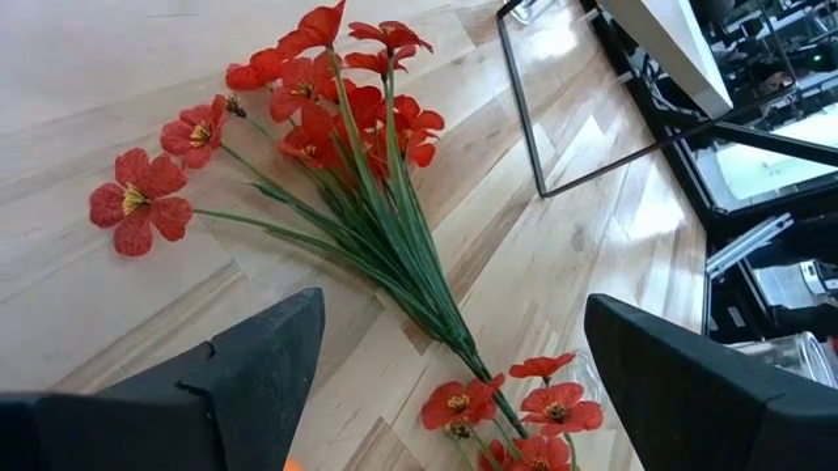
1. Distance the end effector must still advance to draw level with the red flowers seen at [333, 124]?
about 10.0 cm
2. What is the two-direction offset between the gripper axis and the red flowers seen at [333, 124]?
left 5.1 cm / up 3.9 cm
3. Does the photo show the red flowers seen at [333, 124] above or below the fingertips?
above
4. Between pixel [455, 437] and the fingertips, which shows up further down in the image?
pixel [455, 437]
